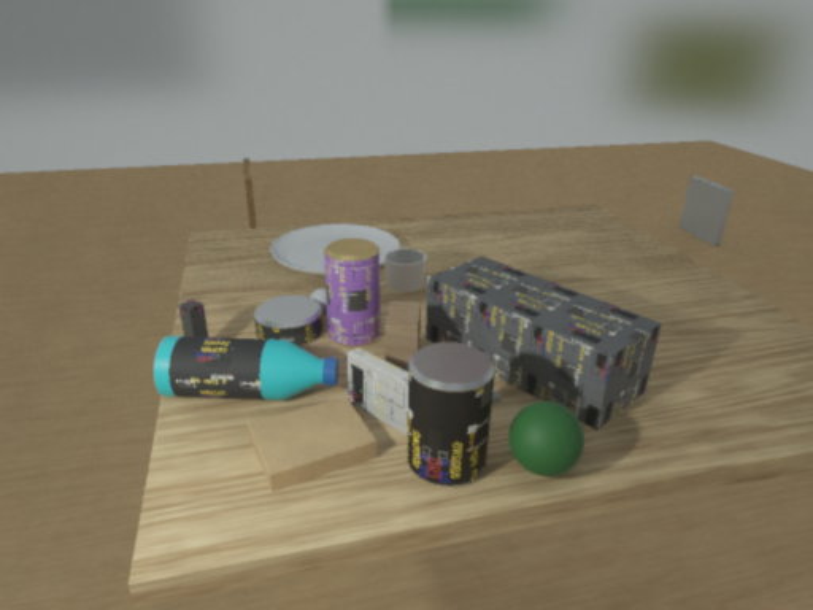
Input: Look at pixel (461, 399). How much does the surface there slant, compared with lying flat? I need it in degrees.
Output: 90
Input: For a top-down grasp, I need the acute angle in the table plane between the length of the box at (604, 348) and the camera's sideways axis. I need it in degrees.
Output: 47
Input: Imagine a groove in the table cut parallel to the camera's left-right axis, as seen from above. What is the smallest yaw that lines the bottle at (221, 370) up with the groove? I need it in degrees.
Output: 3
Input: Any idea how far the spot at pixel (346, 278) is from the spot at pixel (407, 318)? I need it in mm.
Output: 99
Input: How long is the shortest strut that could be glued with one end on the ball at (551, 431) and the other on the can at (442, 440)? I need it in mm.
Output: 19
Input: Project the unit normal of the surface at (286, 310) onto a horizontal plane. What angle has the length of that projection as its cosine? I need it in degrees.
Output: 90
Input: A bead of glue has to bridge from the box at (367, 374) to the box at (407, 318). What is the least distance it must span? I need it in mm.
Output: 28
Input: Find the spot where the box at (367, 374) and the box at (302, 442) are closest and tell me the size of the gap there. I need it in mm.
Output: 14
